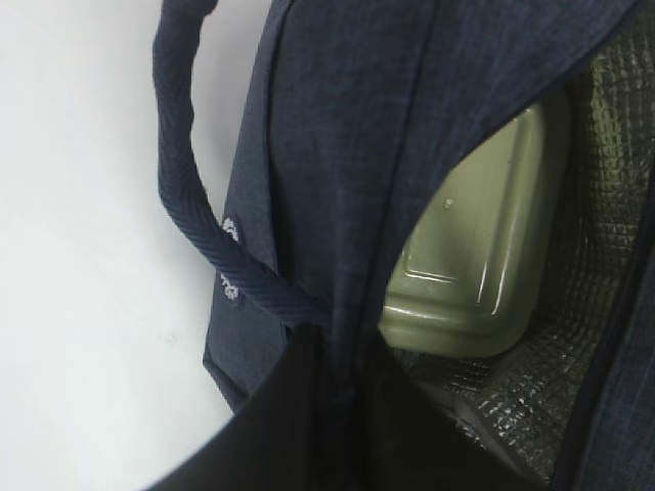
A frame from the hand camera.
The surface at column 25, row 354 appears at a camera distance of 0.22m.
The surface at column 91, row 98 sits 0.22m from the camera.
Of the surface at column 120, row 376 and the surface at column 440, row 435, the camera is closer to the surface at column 440, row 435.
The estimated depth of the surface at column 139, row 134 from the camera is 0.22m.
The estimated depth of the surface at column 44, row 132 from the camera is 0.21m.
In the real scene, the surface at column 44, row 132 and the surface at column 25, row 354 are separated by 0.10m, point to point.
The surface at column 7, row 93 and the surface at column 440, row 435 are 0.22m apart.
The picture puts the surface at column 7, row 93 at a depth of 0.21m.
